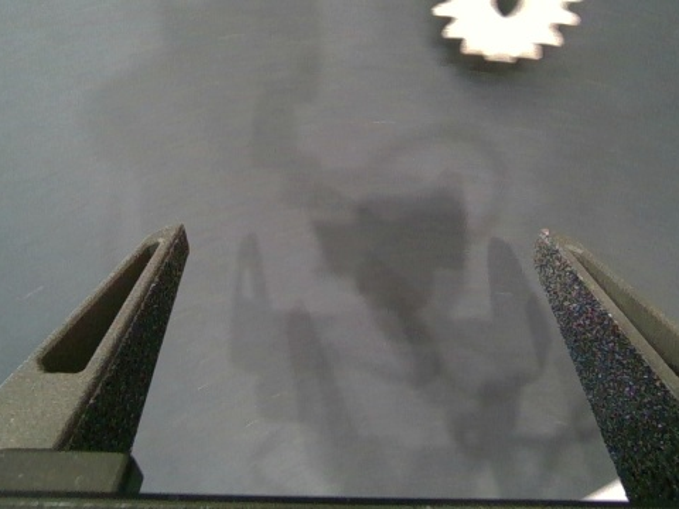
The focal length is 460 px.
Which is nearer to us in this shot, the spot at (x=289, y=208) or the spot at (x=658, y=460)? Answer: the spot at (x=658, y=460)
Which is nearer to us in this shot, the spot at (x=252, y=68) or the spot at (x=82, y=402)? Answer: the spot at (x=82, y=402)
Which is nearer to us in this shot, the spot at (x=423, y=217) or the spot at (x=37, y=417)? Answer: the spot at (x=37, y=417)
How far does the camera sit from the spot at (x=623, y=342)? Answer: around 8.8 cm
